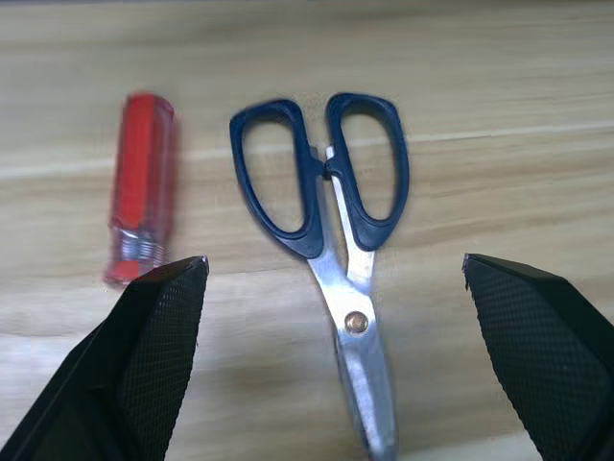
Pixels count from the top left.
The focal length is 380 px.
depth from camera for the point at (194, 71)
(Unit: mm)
Approximately 193 millimeters.
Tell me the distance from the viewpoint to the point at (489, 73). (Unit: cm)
I'd say 20.8 centimeters.
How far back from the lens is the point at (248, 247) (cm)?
Looks like 16.7 centimeters.
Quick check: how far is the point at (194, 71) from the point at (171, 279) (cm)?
Somewhere around 14.7 centimeters.
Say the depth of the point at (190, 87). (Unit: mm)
It's 190 millimeters away.
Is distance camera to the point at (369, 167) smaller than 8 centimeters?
no
